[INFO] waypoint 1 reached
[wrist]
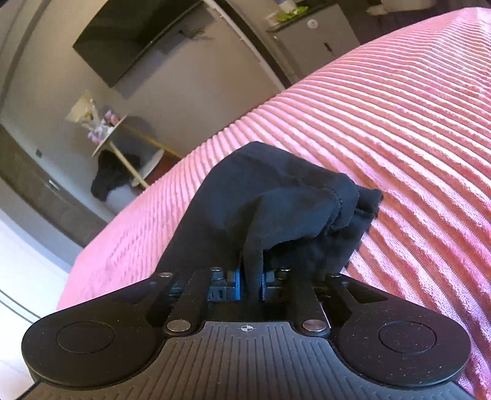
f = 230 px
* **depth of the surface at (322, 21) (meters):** 0.9
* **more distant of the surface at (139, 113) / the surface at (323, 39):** surface at (139, 113)
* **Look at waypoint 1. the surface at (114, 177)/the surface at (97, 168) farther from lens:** surface at (97, 168)
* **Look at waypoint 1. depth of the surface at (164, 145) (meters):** 1.9
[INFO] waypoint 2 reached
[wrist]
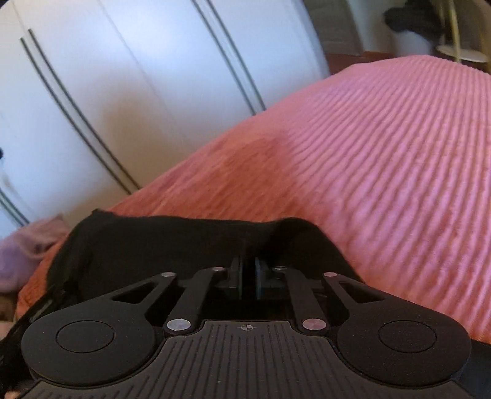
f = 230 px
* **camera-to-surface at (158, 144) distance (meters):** 1.2
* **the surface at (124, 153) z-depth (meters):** 1.1
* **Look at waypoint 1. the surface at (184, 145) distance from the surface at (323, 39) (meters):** 1.4
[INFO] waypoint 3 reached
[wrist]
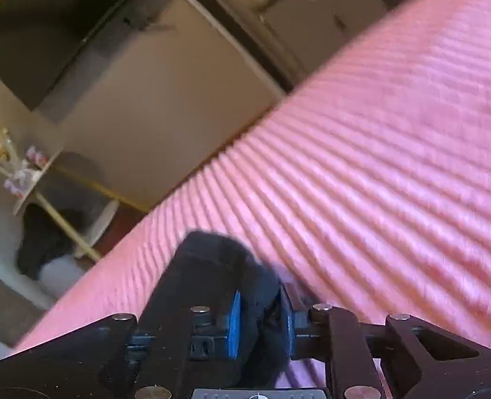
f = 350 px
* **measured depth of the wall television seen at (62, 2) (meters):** 1.4
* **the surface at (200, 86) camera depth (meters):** 1.8
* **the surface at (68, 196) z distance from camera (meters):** 2.0
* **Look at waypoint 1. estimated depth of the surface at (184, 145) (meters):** 1.9
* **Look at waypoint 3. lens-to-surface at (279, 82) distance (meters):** 1.6
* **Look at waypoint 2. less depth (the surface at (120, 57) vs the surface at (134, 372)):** surface at (134, 372)
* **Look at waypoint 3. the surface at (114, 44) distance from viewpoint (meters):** 1.7
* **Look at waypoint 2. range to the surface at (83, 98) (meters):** 0.9
